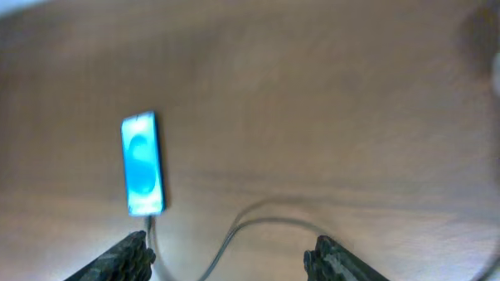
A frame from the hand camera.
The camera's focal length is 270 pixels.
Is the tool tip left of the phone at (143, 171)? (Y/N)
N
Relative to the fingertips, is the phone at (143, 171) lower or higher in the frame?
higher
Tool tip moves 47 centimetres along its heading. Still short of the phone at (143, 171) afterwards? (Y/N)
N
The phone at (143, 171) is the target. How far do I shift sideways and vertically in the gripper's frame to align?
14.5 centimetres left, 14.3 centimetres down
